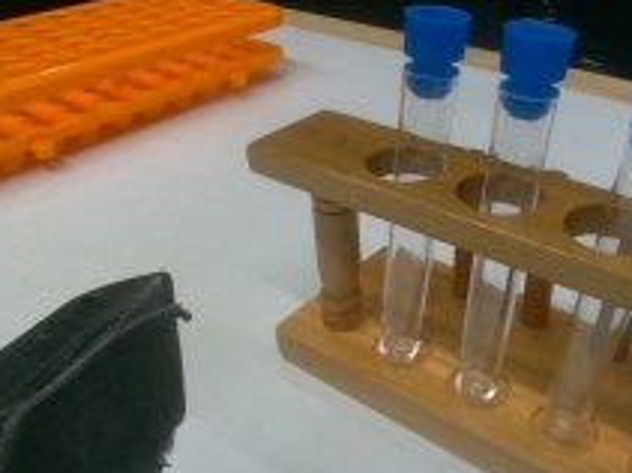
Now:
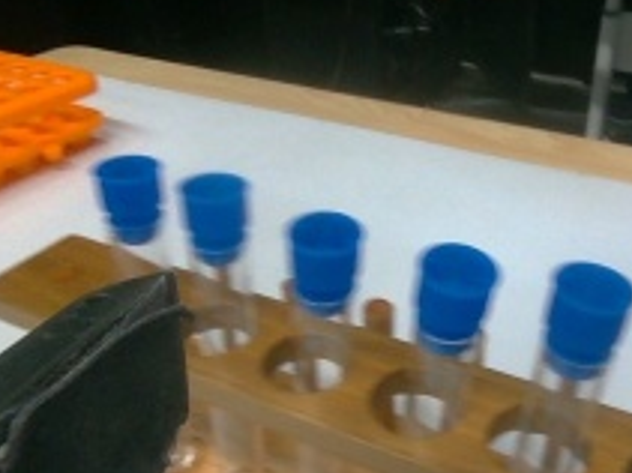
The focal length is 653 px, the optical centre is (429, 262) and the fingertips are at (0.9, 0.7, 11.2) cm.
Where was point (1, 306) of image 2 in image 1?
[275, 163]
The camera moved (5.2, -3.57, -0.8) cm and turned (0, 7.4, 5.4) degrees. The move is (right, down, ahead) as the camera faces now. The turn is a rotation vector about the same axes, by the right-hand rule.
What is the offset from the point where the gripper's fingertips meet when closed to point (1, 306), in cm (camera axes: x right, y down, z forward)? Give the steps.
Match in image 1: (275, 163)
Lens distortion: small
With the camera's turn undone = (275, 163) rotated by (0, -7.4, -5.4) degrees = (174, 179)
Shift in x = 174 - 1 = 173 px
Pixels from centre = 174 - 429 = -255 px
Depth = (focal length * move right - pixels from centre * move ahead) / shift = (653 * 5.2 - (-255) * (-0.8)) / 173 = (3395.6 - 204) / 173 = 3191.6 / 173 = 18.4 cm
Right of the camera ~ -12.2 cm
Down from the camera ~ 1.3 cm
Offset = (right, down, depth) - fingertips = (-12.2, 1.3, 18.4) - (0.9, 0.7, 11.2) = (-13.1, 0.6, 7.2) cm
Between the fingers? no
